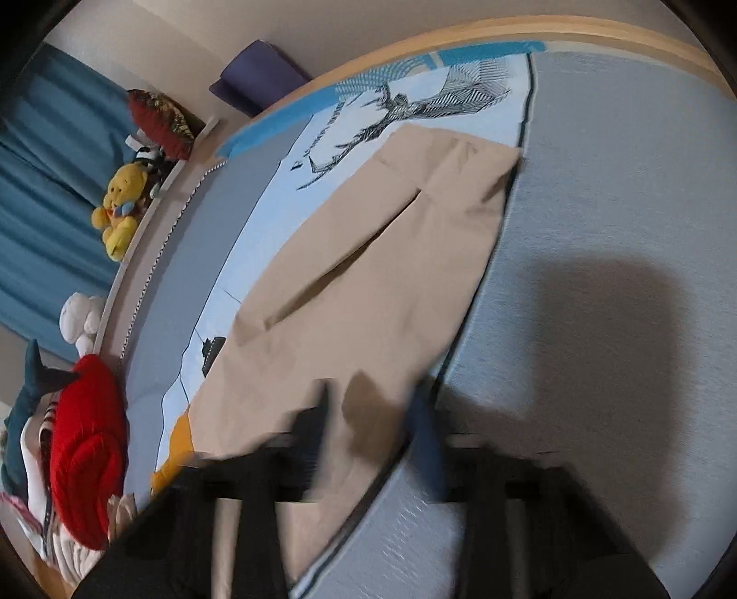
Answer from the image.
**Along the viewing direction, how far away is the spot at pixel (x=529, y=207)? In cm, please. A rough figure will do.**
12 centimetres

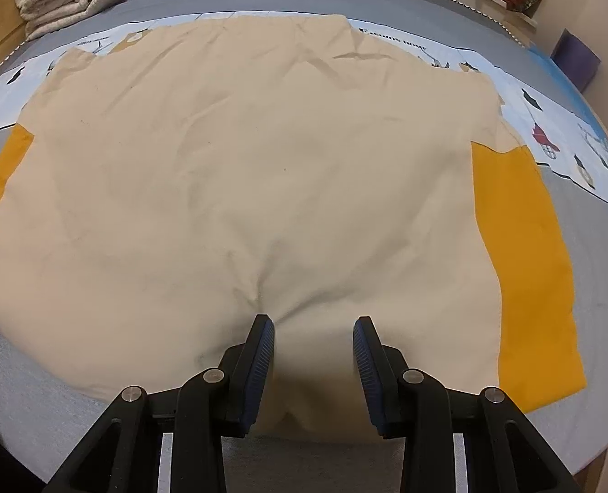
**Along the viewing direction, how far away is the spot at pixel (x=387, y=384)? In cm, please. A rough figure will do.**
8 centimetres

